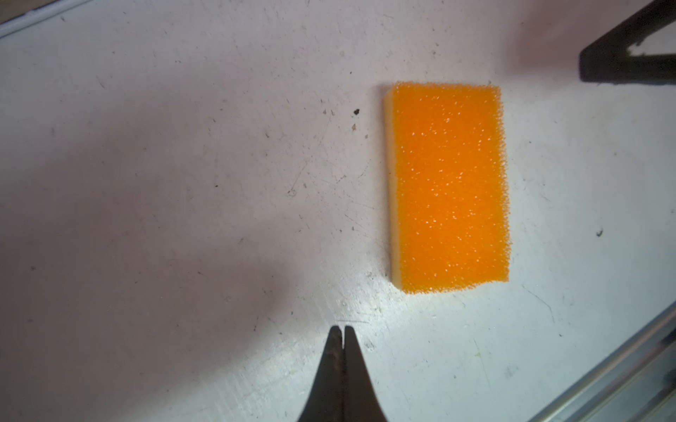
The range from the camera to the spot at [233, 392] is 0.135 metres.
Measured point to point, the spot at [455, 55] and the spot at [390, 319] are 0.172 metres apart.
From the look of it, the spot at [290, 155] is 0.144 metres from the camera.
The spot at [233, 392] and the spot at [550, 231] sit about 0.230 metres from each other.
The spot at [449, 125] lies at roughly 0.152 metres from the camera.
Looking at the spot at [196, 338] and the spot at [550, 231], the camera sits closer to the spot at [196, 338].
